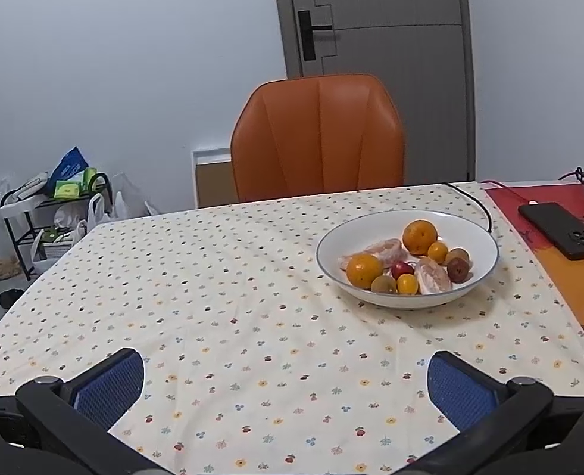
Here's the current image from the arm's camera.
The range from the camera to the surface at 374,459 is 0.288 metres.
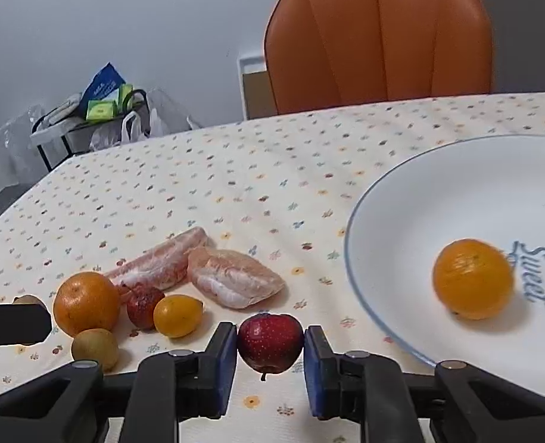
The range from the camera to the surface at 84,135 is 2.033 metres.
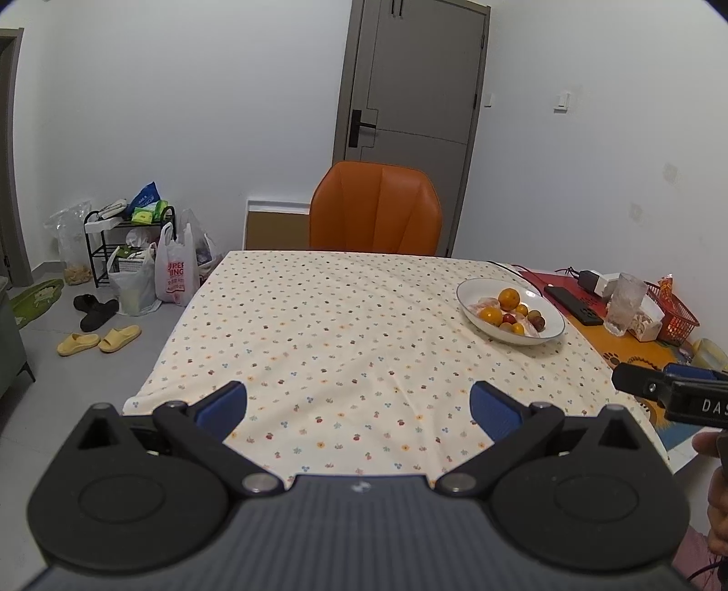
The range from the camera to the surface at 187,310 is 0.493 metres.
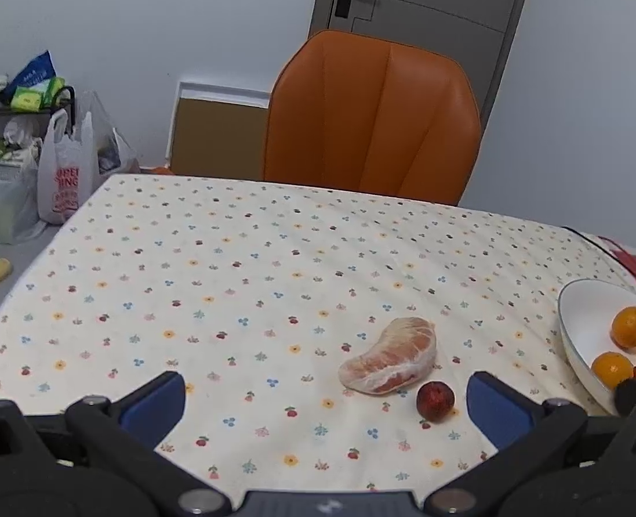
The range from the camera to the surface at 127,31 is 1.511 metres.
